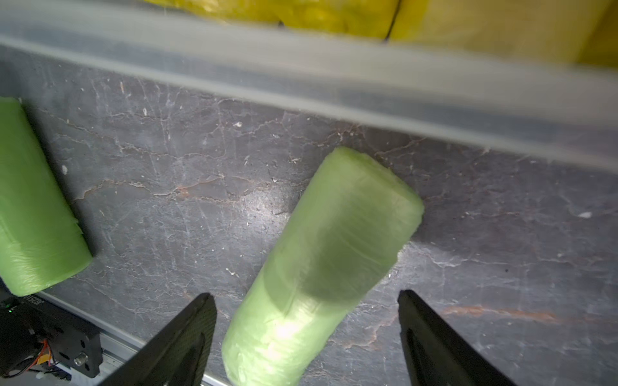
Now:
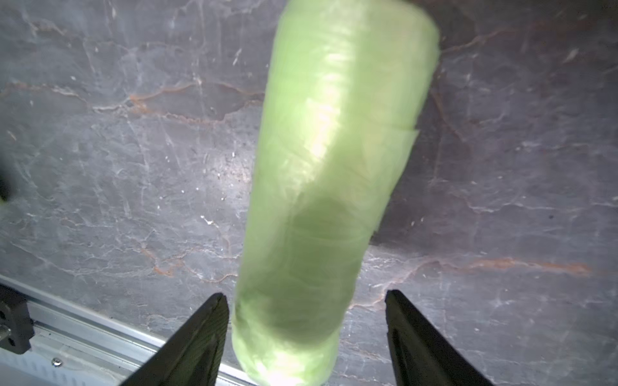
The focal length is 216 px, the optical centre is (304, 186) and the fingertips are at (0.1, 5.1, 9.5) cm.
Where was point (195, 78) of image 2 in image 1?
[220, 174]
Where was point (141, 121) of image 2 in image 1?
[184, 202]
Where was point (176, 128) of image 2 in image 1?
[208, 206]
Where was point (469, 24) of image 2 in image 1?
[404, 134]
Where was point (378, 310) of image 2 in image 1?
[373, 350]
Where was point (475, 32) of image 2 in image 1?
[409, 138]
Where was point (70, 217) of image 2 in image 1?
[134, 268]
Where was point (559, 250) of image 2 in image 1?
[522, 299]
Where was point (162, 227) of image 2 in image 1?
[198, 277]
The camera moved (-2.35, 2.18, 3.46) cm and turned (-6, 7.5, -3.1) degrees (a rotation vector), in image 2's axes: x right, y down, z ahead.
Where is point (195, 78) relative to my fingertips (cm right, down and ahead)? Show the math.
In image 1: (220, 174)
Lens distortion: small, but non-square pixels can throw off triangulation
Depth ≈ 10.3 cm
Right of the camera ≈ -5.2 cm
Down from the camera ≈ -4.8 cm
From the fingertips = (right, down, depth) − fingertips = (-5.2, -4.8, 10.3) − (0.1, 5.1, 9.5) = (-5.3, -9.9, 0.8) cm
Between the fingers? no
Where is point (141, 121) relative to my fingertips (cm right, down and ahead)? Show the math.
In image 1: (184, 202)
Lens distortion: small, but non-square pixels can throw off triangulation
Depth ≈ 11.5 cm
Right of the camera ≈ -8.7 cm
Down from the camera ≈ -3.2 cm
From the fingertips = (right, down, depth) − fingertips = (-8.7, -3.2, 11.5) − (0.1, 5.1, 9.5) = (-8.8, -8.3, 2.0) cm
Between the fingers? no
